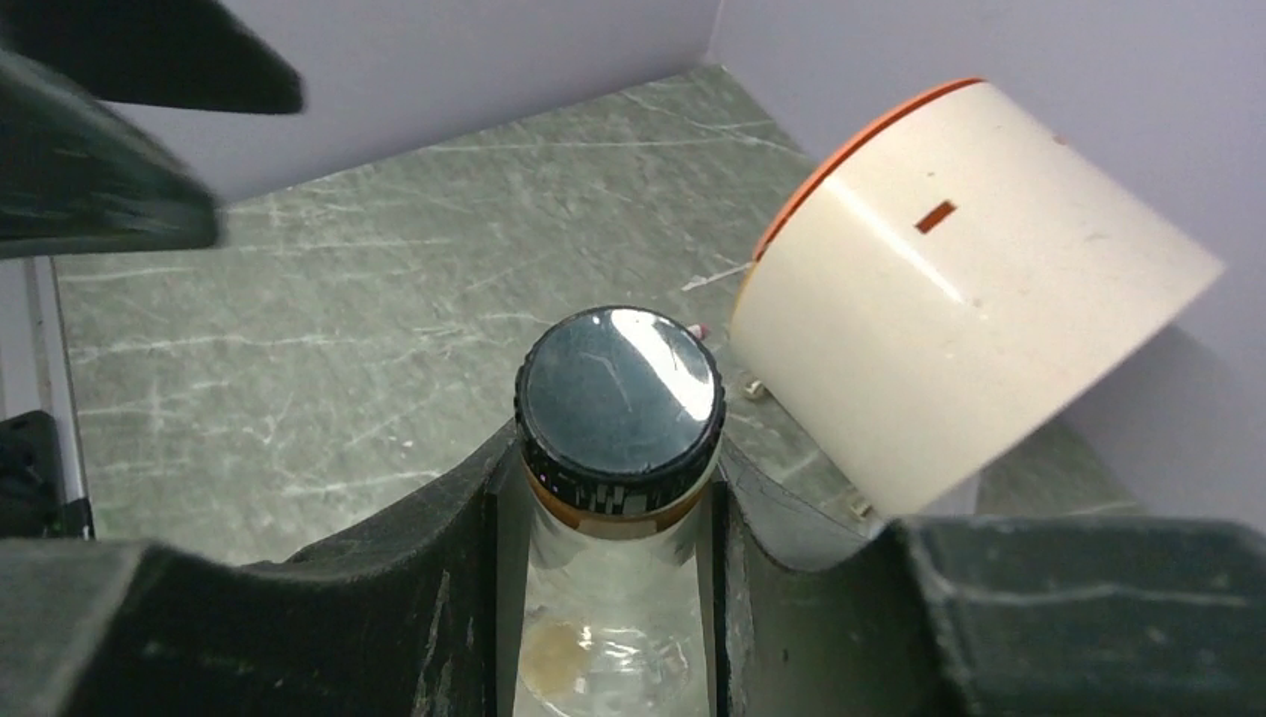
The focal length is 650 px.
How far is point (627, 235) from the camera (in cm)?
62.9
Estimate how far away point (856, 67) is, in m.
0.623
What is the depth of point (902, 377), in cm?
34.1
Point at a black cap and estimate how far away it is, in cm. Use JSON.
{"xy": [617, 381], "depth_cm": 9.3}
